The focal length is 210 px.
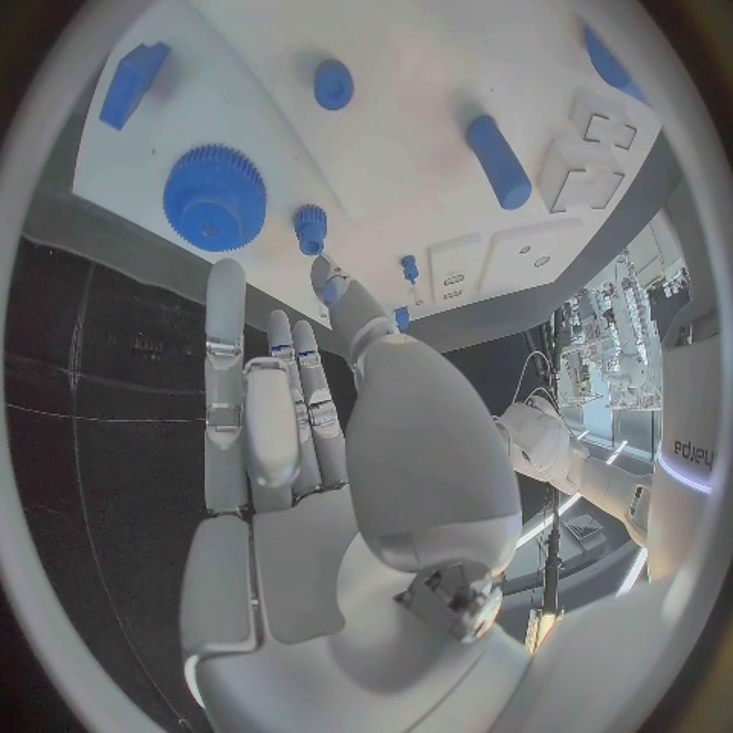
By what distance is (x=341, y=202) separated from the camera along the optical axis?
108 millimetres

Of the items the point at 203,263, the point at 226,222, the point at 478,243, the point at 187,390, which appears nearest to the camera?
the point at 226,222

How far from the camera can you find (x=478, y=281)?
235 millimetres

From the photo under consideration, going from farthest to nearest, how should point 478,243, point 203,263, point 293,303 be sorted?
point 293,303 → point 478,243 → point 203,263

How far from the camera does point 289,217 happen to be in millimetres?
121

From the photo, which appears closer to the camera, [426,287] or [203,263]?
[203,263]

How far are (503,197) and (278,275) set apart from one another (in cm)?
18.0

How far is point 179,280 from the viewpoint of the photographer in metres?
0.14

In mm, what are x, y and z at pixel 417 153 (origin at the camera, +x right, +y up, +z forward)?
(30, 88, 82)

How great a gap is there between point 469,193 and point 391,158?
0.07 metres

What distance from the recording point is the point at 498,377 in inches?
26.91

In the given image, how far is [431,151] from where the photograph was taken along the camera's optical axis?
80mm

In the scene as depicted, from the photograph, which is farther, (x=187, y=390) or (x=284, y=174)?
(x=187, y=390)

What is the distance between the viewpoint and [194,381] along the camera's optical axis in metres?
0.51

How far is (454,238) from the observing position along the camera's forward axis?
16.3 cm

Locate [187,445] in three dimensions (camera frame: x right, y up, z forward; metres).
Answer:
(-0.496, -0.182, 0.452)

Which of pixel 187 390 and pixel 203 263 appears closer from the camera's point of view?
pixel 203 263

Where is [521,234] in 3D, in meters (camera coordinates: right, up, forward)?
(0.157, 0.102, 0.147)

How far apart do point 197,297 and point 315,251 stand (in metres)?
0.15

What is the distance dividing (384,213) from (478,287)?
0.626ft

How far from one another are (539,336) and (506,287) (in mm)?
630

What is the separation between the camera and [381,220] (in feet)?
0.44
